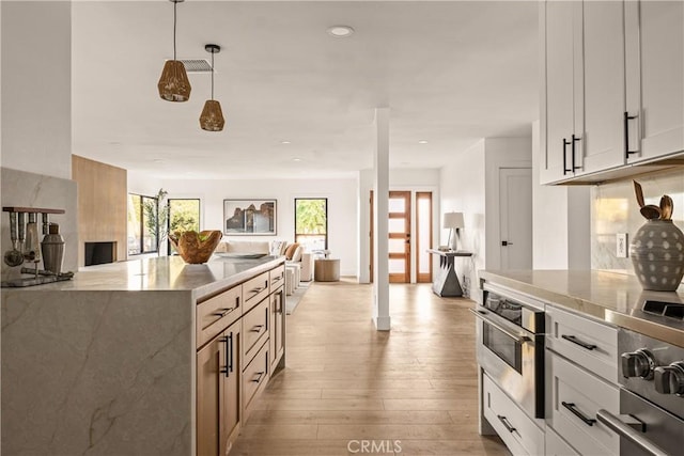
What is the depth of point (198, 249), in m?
2.799
